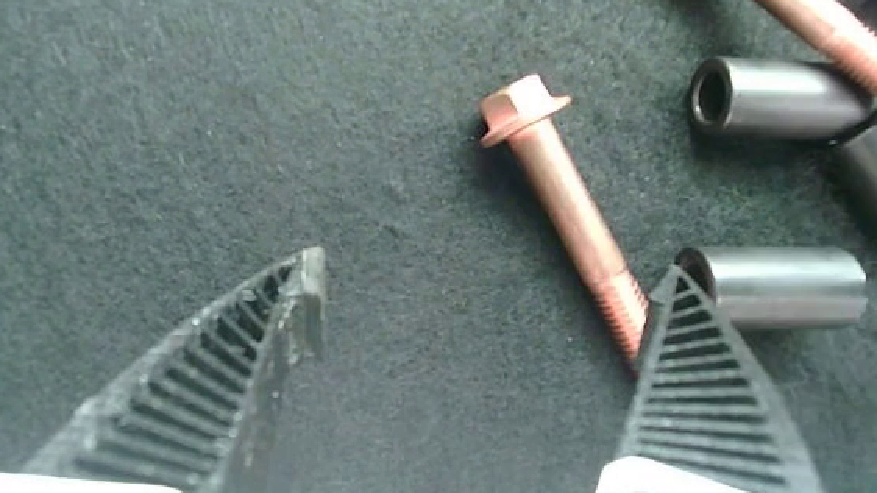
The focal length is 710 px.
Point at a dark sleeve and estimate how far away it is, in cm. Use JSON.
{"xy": [782, 284], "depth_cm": 14.5}
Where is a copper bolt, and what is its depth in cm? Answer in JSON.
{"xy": [562, 209], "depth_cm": 15.1}
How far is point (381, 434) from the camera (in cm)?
14.7
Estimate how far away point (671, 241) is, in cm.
16.2
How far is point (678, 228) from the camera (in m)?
0.162
